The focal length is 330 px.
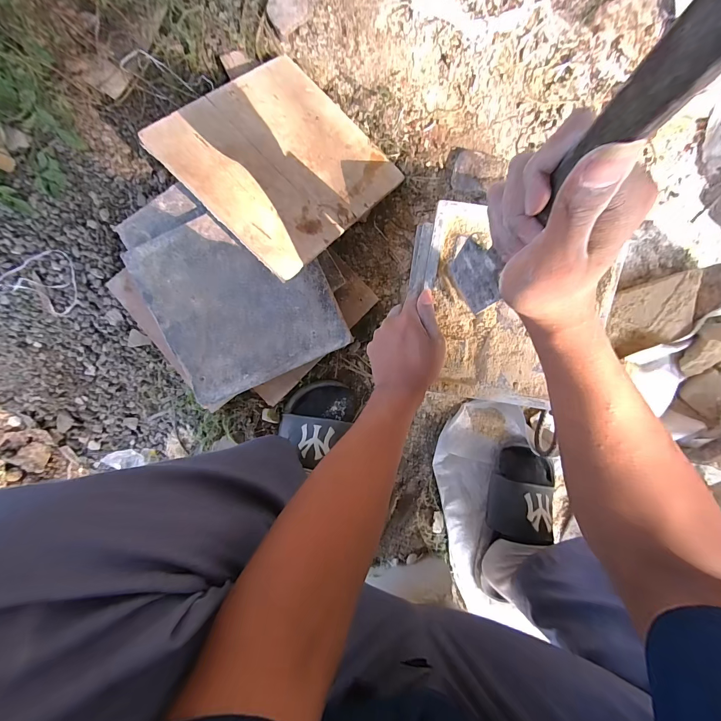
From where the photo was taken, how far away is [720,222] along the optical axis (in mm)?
492

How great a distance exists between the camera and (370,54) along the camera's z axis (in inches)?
18.71

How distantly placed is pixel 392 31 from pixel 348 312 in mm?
407

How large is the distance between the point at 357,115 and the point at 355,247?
19.3 cm

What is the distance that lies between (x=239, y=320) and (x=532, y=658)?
21.33 inches

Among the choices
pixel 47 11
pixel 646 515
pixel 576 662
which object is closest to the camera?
pixel 646 515

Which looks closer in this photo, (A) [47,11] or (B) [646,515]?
(B) [646,515]

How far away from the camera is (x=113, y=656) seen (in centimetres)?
14.5

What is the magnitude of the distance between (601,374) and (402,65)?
52.2cm

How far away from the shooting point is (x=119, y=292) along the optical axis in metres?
0.497

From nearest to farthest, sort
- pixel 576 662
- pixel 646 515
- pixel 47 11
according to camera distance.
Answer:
1. pixel 646 515
2. pixel 576 662
3. pixel 47 11

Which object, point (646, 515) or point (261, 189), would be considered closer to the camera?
point (646, 515)

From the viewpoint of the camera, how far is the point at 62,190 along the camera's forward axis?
19.51 inches

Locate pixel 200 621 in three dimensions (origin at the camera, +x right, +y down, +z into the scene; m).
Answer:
(-0.089, 0.146, 0.181)

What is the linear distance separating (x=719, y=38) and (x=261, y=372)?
0.468 metres

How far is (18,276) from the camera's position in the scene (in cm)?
51.1

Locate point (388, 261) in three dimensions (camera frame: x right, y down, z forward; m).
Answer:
(0.044, -0.159, 0.519)

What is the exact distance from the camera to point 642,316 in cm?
49.1

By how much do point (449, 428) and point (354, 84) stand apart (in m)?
0.554

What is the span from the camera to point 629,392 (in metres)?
0.223

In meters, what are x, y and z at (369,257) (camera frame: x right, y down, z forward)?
(0.014, -0.164, 0.518)

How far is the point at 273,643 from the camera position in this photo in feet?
0.567

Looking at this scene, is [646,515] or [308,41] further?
[308,41]
